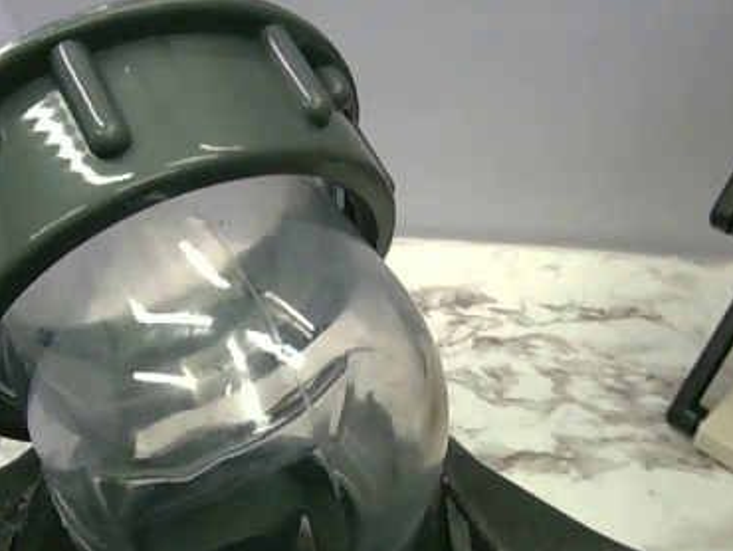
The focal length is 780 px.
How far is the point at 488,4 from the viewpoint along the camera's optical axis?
0.645 m

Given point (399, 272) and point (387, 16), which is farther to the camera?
point (399, 272)

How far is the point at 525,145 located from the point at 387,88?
136 mm

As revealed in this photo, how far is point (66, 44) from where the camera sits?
9.7 centimetres

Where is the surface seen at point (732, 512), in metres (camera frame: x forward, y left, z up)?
(0.571, -0.260, -0.170)

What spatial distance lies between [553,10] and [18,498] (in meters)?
0.621

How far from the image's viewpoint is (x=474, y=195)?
0.782 m

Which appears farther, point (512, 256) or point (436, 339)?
point (512, 256)

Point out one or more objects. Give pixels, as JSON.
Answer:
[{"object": "clear fitting", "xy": [244, 492]}]

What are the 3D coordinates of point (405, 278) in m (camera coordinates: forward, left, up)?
(0.788, -0.037, -0.004)

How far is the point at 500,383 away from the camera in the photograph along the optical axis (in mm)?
681

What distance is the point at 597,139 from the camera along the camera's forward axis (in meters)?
0.705

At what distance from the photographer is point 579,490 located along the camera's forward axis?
1.967 feet

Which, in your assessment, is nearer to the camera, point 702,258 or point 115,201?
point 115,201

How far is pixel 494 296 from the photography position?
0.754 metres

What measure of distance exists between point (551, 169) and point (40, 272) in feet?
2.259

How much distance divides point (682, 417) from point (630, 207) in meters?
0.220

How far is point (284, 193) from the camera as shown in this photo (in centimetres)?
10.9
